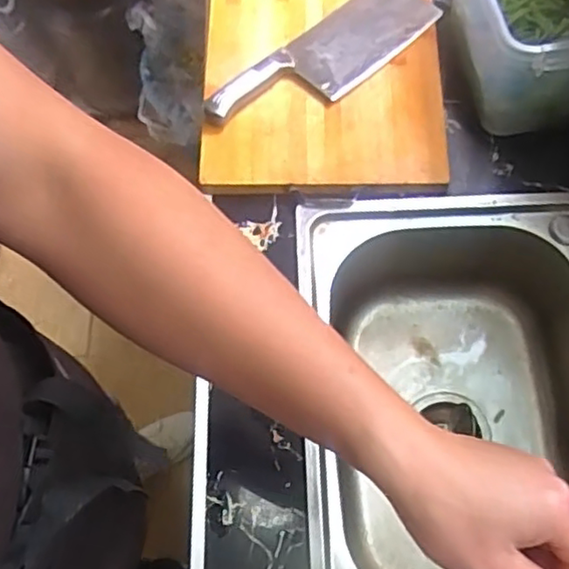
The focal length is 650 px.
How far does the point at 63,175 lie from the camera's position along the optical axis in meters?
0.31

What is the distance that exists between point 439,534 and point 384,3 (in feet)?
1.91

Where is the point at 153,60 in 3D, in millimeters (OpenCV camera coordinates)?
(-235, -407, 1292)

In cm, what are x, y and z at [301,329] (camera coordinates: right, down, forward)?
(1.0, 2.3, 32.2)

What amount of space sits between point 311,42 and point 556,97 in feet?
0.86

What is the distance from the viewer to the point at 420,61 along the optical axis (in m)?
0.71

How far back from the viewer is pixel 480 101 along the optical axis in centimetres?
68.7

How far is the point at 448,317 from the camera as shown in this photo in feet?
2.55

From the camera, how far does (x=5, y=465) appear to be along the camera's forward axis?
0.34 metres

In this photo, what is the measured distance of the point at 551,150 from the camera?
67.7 cm

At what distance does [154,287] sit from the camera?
31.7 cm

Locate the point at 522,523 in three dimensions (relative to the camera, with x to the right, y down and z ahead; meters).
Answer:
(0.114, 0.114, 0.292)

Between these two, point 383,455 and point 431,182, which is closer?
point 383,455

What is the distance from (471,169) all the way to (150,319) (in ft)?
1.56

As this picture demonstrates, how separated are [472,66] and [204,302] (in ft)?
1.59

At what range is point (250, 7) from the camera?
774 mm

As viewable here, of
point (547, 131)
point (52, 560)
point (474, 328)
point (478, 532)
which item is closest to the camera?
point (478, 532)

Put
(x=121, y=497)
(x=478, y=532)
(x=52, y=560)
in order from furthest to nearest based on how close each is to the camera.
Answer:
(x=121, y=497), (x=52, y=560), (x=478, y=532)

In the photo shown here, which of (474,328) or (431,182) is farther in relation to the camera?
(474,328)

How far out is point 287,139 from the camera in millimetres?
706

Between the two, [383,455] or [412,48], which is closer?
[383,455]

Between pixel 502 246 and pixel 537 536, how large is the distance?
1.345ft

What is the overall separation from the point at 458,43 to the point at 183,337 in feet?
1.68
